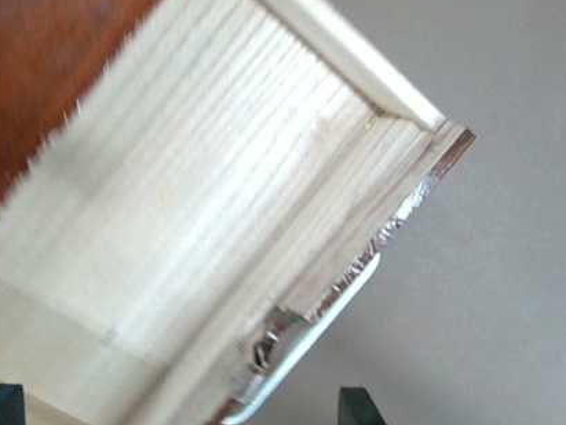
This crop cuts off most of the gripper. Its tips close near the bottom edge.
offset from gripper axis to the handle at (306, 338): 68 millimeters to the right; 33 millimeters down.
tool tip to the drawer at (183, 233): 197 millimeters.
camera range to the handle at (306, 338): 340 millimeters.
